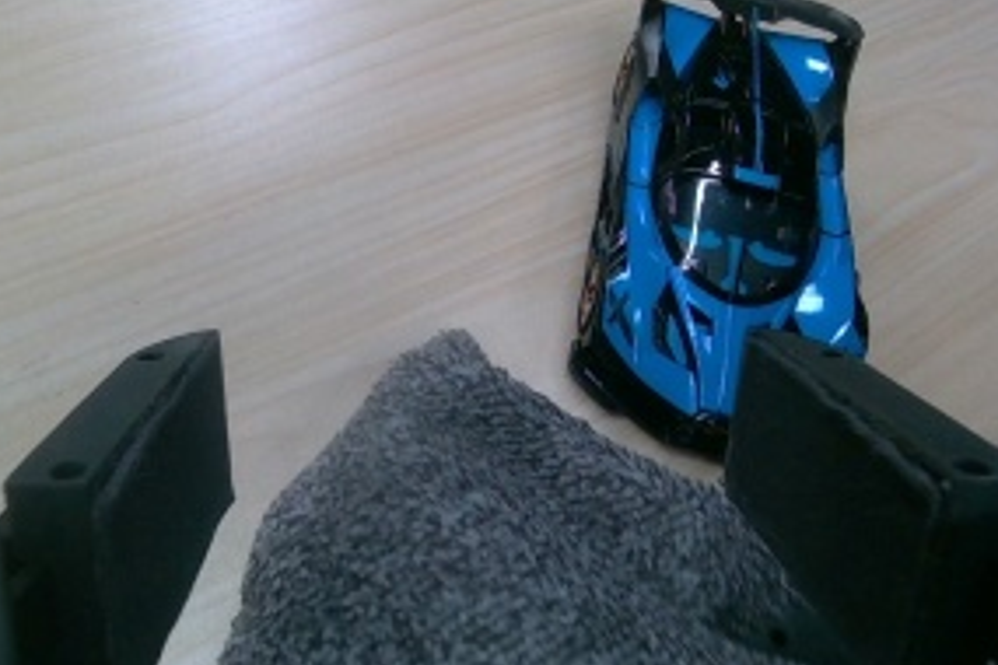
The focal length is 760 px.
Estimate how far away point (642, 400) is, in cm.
18.3
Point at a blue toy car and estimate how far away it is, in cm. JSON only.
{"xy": [723, 250], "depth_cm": 19.3}
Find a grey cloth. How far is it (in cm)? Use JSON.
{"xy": [506, 582], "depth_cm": 11.4}
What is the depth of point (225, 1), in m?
0.260
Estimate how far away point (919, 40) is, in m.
0.290
